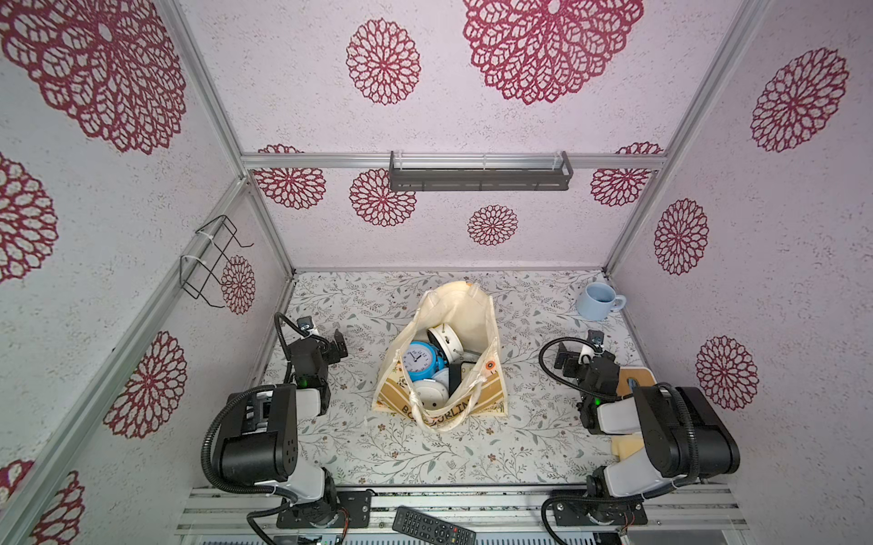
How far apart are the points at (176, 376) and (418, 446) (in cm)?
57.0
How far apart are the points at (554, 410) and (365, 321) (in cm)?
62.2
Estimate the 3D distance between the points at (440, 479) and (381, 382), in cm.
27.0
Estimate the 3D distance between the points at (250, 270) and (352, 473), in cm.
66.6
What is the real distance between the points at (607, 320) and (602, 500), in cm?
58.5
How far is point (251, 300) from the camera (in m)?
1.04
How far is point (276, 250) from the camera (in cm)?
117.1
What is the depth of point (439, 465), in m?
0.82
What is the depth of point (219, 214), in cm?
84.7
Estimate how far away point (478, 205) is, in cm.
108.2
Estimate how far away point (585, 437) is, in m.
0.86
